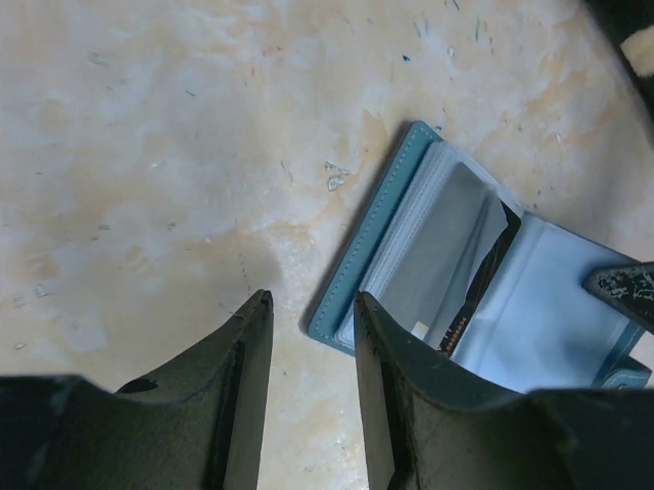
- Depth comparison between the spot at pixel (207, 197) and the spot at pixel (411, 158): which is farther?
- The spot at pixel (411, 158)
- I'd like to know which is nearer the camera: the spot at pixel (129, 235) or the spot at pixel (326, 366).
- The spot at pixel (129, 235)
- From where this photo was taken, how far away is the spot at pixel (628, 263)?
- 210 mm
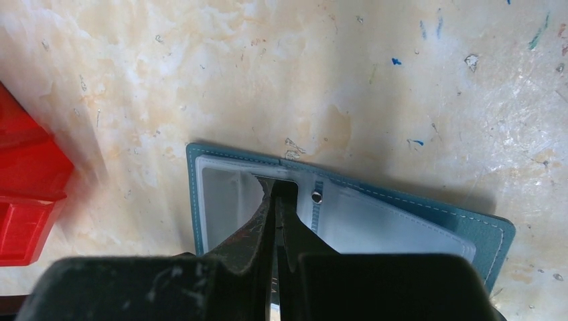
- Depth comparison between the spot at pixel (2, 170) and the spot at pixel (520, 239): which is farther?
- The spot at pixel (2, 170)
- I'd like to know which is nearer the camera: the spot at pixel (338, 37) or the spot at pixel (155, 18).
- The spot at pixel (338, 37)
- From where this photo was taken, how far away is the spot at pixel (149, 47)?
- 160 mm
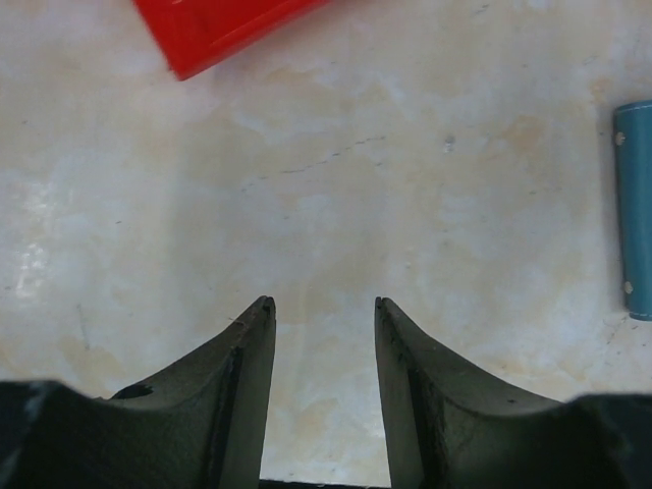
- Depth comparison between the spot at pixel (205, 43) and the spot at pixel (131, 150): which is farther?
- The spot at pixel (131, 150)
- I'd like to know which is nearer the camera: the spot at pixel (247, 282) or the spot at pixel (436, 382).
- The spot at pixel (436, 382)
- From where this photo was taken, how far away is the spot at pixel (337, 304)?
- 200 mm
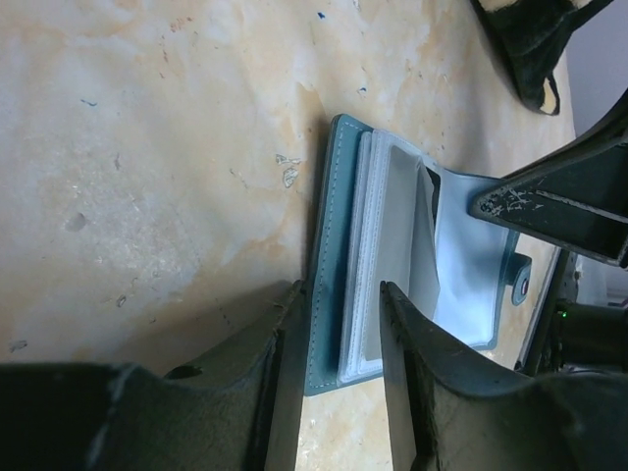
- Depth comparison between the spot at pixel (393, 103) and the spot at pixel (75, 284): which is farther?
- The spot at pixel (393, 103)
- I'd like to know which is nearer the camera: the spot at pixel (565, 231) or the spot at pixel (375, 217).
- The spot at pixel (375, 217)
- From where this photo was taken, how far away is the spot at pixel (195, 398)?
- 44 mm
